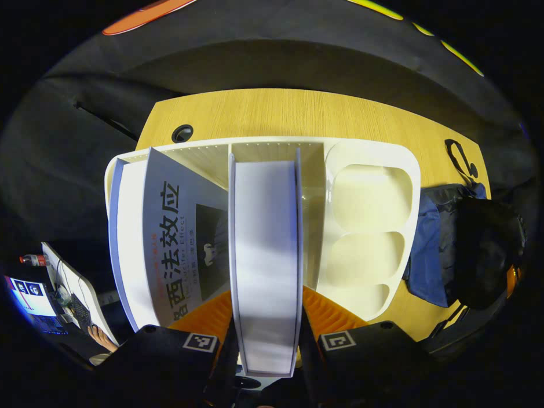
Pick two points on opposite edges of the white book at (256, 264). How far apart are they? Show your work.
Physical size ≈ 4.0 cm
Edges: (230, 265), (302, 263)
Size in the image = √((302 − 230)² + (265 − 263)²) = 72 px
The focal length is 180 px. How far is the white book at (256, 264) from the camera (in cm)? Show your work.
Distance from the camera = focal length × physical size / size in the image = 180 × 4.0 / 72 = 10.0 cm
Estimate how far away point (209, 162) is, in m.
0.17
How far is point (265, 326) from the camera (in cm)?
9.1
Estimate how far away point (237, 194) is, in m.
0.10
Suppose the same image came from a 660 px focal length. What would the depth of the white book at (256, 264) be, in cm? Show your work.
Distance from the camera = focal length × physical size / size in the image = 660 × 4.0 / 72 = 36.7 cm
